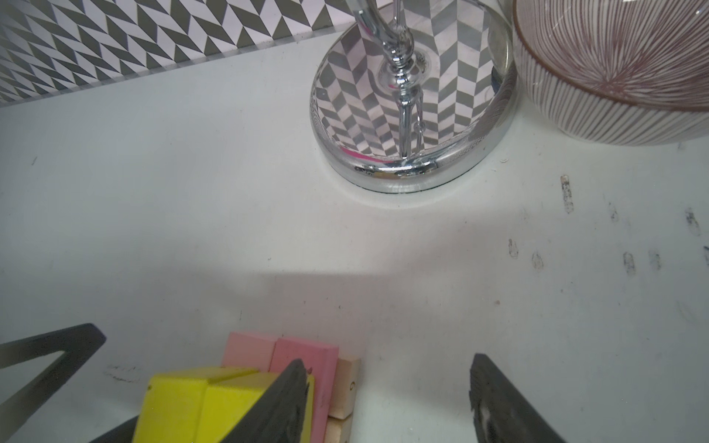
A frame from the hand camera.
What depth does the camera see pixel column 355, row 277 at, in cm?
It's 15.8 centimeters away.

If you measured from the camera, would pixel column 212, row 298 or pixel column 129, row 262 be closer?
It's pixel column 212, row 298.

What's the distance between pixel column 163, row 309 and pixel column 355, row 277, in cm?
Straight line: 15.8 centimeters.

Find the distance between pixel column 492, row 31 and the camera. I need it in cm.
Approximately 16.0 centimeters.

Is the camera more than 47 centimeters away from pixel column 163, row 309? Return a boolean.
false

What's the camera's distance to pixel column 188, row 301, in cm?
Looks like 18.6 centimeters.

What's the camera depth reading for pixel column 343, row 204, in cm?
Depth: 17.9 centimeters.

